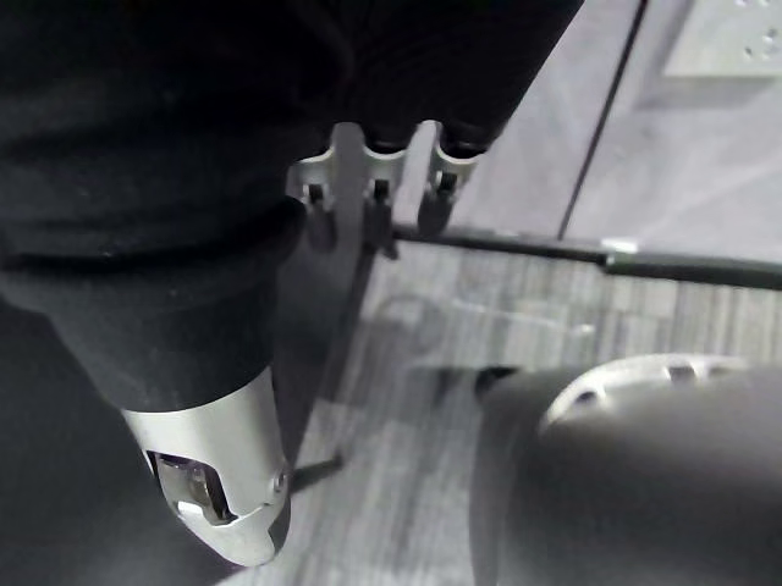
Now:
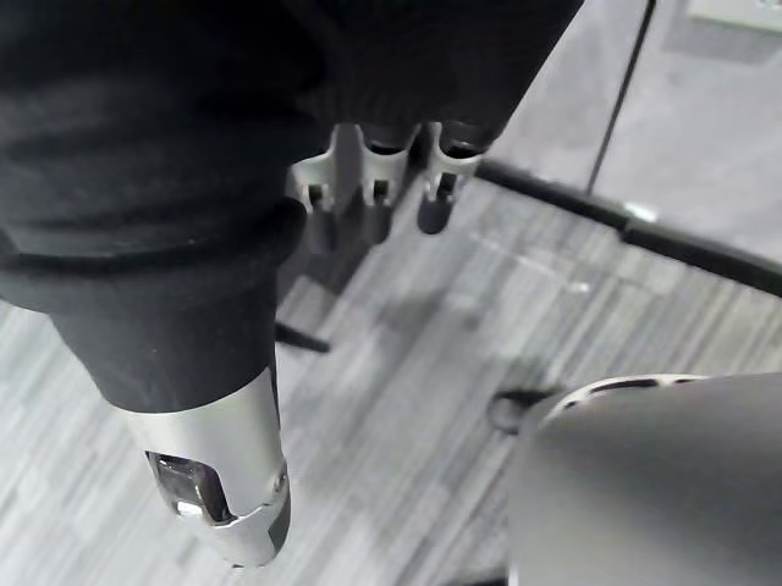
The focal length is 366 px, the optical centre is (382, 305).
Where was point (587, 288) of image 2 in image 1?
[590, 329]
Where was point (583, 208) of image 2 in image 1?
[557, 252]
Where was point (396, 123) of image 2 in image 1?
on the gripper
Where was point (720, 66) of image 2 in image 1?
[699, 116]
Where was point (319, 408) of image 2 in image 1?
[350, 542]
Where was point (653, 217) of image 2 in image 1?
[634, 248]
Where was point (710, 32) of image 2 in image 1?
[687, 87]
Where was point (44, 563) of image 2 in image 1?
out of view
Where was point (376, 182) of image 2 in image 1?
on the gripper
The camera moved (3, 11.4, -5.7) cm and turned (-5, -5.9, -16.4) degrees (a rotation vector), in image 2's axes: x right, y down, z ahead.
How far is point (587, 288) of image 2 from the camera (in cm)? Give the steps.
In image 1: (590, 329)
Lens distortion: small
Corrected for the turn = (590, 329) rotated by (5, 5.9, 16.4) degrees = (628, 365)
Shift in y = 365 - 288 = 77 px
Pixels from centre = 365 - 305 = 60 px
Depth = (focal length * move down - pixels from centre * move ahead) / shift = (366 * 11.4 - 60 * (-5.7)) / 77 = (4172.4 - (-342)) / 77 = 4514.4 / 77 = 58.6 cm
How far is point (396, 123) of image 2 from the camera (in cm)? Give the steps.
In image 1: it moves with the camera, so can't triangulate
Estimated depth ≈ 7.9 cm
